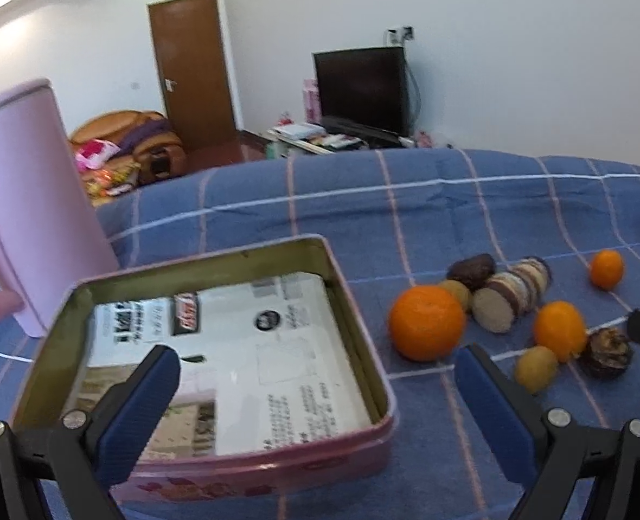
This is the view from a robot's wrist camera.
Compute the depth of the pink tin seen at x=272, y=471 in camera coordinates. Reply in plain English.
The range from the camera to the pink tin seen at x=272, y=471 is 11.2 cm.
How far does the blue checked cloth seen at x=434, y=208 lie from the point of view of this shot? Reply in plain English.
In this image, the depth of the blue checked cloth seen at x=434, y=208 is roughly 28.4 cm.
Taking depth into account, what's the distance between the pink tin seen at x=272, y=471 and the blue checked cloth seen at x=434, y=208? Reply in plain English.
Straight-line distance, the pink tin seen at x=272, y=471 to the blue checked cloth seen at x=434, y=208: 24.8 cm.
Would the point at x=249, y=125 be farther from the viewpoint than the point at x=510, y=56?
yep
